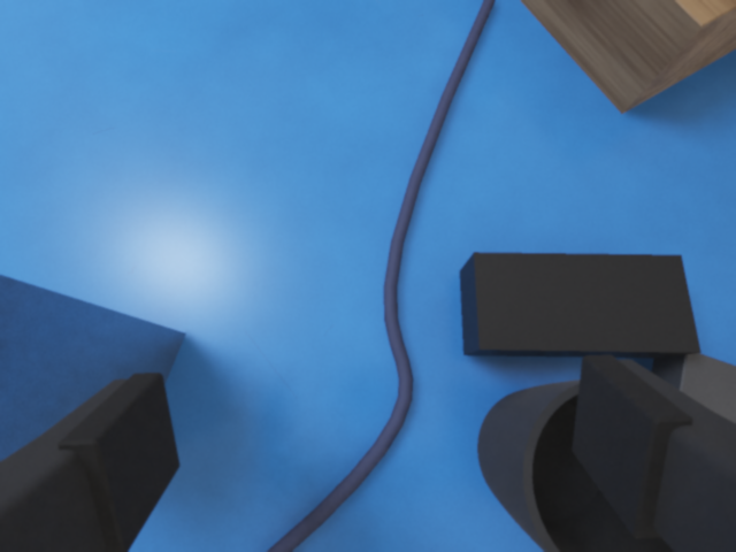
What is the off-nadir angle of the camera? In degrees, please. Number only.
16
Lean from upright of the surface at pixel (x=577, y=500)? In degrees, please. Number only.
90
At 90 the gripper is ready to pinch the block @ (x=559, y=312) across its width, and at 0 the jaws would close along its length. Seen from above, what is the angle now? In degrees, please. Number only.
3
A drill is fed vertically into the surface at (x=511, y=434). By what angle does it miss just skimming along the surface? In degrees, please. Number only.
1
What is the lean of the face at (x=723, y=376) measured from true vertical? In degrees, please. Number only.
90
